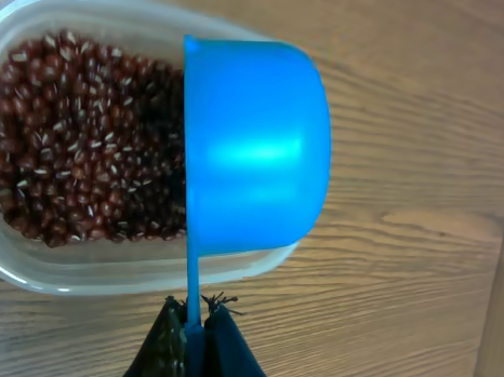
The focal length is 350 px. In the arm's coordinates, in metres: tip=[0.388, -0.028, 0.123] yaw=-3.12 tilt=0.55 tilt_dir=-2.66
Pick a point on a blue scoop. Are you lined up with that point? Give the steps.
Blue scoop: pixel (256, 151)
Spot straight below the gripper: (98, 213)
Error right in the image ≈ 0.018 m
Error up in the image ≈ 0.046 m
Image right, in the arm's axes = (cos(yaw), sin(yaw)) = (cos(-3.12), sin(-3.12)) = (-1.000, -0.022)
Image up, in the arm's axes = (-sin(yaw), cos(yaw)) = (0.022, -1.000)
Move = error right × image right + error up × image up = 0.018 × (-1.000, -0.022) + 0.046 × (0.022, -1.000) = (-0.017, -0.046) m
Target = tip + move = (0.388, -0.028) + (-0.017, -0.046) = (0.371, -0.074) m
Distance to move = √((-0.017)² + (-0.046)²) = 0.049 m
Lined up (within 0.02 m)? 0.049 ≥ 0.02, so no
